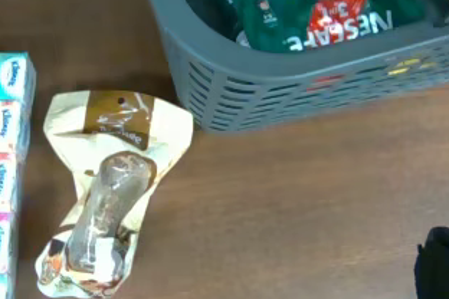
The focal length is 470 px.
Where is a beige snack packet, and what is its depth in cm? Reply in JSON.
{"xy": [115, 131], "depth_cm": 46.6}
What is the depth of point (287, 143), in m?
0.528
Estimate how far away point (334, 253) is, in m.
0.487
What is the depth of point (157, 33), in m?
0.567
